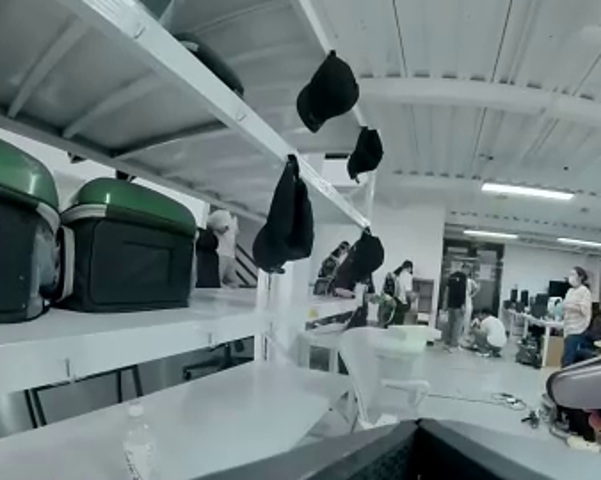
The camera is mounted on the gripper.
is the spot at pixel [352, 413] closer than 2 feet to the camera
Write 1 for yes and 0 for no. 0
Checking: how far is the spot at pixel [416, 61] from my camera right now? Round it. That's 6 feet.
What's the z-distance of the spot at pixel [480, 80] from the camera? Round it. The camera is 6 feet from the spot at pixel [480, 80].
